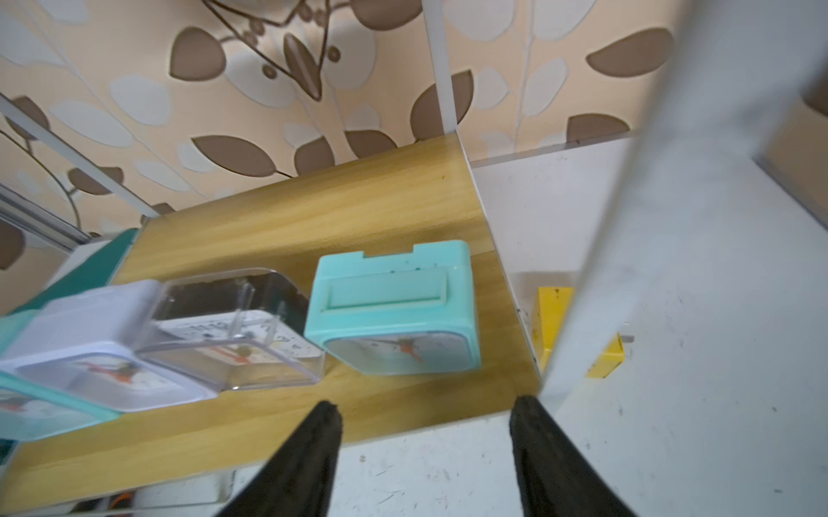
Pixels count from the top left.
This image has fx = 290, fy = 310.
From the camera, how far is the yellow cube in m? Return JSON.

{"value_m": 0.249}

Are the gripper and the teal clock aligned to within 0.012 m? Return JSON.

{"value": false}

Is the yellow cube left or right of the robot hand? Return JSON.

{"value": "right"}

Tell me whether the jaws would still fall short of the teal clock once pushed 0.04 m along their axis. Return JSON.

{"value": false}

